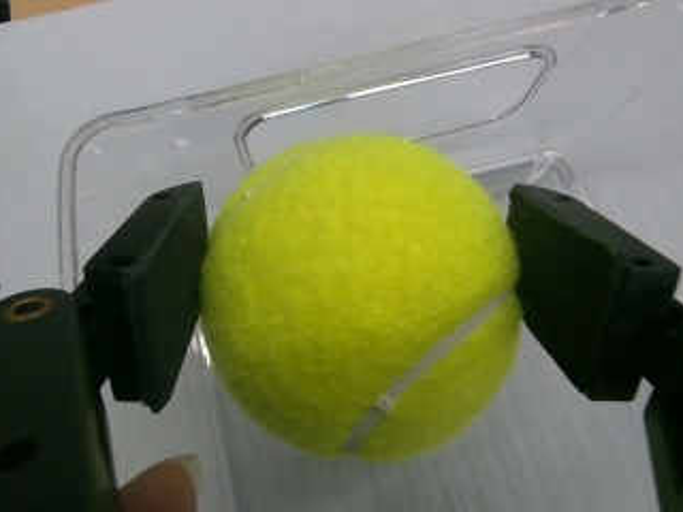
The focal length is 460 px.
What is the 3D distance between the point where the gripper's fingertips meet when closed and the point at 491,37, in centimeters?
6.2

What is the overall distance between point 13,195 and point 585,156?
0.226 metres

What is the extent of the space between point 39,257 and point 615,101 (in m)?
0.235

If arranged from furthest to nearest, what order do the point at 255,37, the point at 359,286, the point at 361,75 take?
the point at 255,37
the point at 361,75
the point at 359,286

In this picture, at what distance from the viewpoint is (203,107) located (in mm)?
105

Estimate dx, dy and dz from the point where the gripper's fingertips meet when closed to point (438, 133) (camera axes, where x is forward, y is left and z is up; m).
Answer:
(0.075, -0.037, 0.043)

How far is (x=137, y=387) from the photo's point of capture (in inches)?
2.92

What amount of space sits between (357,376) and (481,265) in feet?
0.084

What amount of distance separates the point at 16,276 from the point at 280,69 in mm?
135

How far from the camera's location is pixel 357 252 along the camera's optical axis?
0.219ft

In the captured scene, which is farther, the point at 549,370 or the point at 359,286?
the point at 549,370

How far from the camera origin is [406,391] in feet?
0.225

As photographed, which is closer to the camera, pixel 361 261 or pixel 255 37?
pixel 361 261

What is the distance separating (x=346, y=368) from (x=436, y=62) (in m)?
0.084

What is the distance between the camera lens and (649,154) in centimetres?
17.9

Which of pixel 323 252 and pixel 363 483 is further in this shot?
pixel 363 483

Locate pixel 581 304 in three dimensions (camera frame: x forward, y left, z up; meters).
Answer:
(0.080, -0.041, -0.008)

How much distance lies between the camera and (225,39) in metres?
0.204

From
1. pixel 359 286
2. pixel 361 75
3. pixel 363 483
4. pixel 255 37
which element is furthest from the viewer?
pixel 255 37

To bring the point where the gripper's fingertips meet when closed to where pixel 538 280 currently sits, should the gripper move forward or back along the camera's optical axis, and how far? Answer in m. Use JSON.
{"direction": "back", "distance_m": 0.018}

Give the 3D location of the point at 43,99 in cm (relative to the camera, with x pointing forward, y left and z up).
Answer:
(19.6, 13.0, 6.8)

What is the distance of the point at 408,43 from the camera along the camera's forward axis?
0.661 ft

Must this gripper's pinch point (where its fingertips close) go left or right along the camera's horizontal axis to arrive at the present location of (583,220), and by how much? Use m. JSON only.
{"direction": "right", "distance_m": 0.043}

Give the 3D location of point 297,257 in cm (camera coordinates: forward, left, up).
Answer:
(6.8, 0.6, 0.0)

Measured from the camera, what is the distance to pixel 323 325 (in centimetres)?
6.6

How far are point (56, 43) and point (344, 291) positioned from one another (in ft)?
0.712

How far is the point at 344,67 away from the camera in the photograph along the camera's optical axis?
0.109 m
